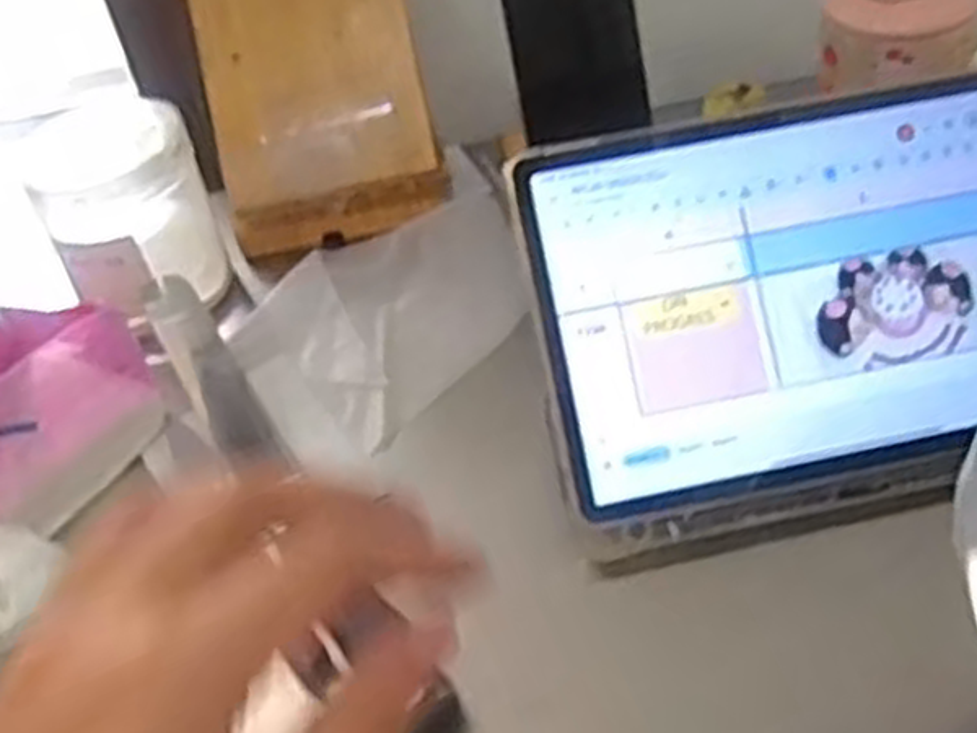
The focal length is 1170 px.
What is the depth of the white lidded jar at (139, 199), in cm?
65.3
